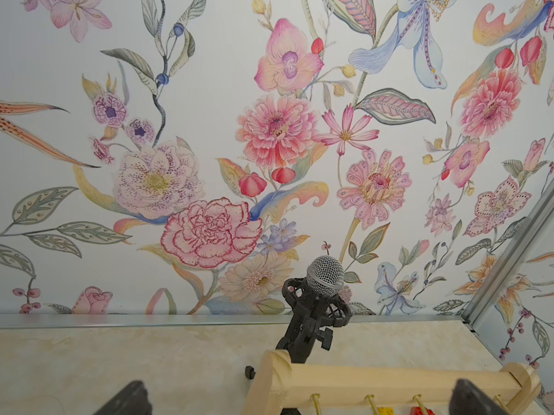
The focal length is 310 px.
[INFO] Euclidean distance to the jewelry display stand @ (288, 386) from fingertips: 9.3 cm.
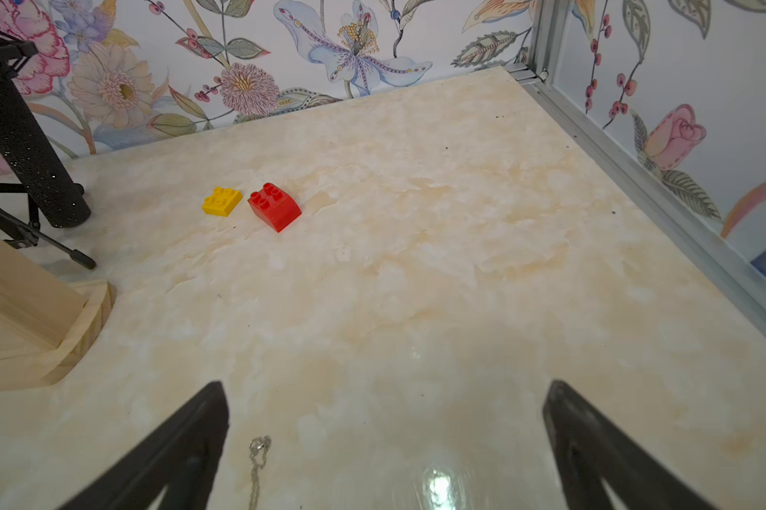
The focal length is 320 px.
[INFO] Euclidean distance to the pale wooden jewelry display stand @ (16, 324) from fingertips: 31.7 cm.
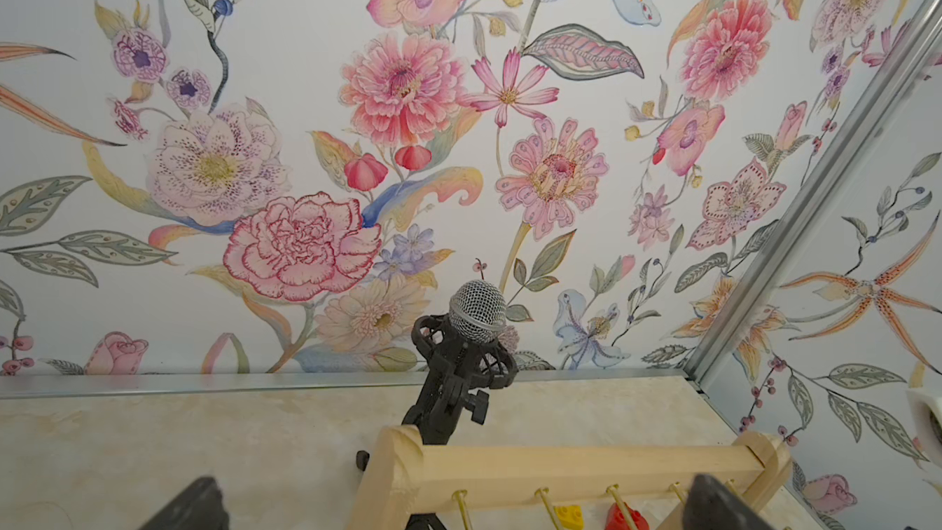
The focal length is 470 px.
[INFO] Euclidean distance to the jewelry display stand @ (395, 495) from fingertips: 9.0 cm.
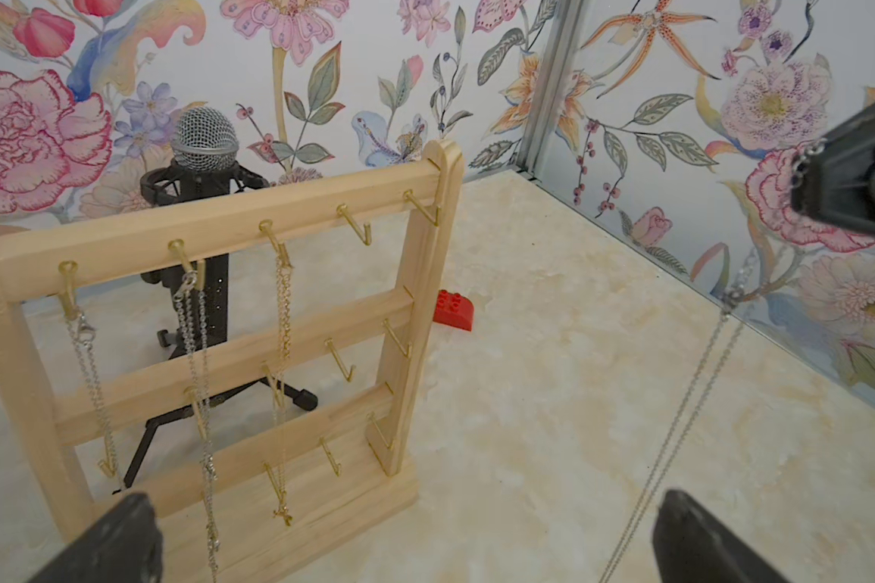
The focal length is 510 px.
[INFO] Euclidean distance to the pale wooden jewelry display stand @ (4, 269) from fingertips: 18.2 cm.
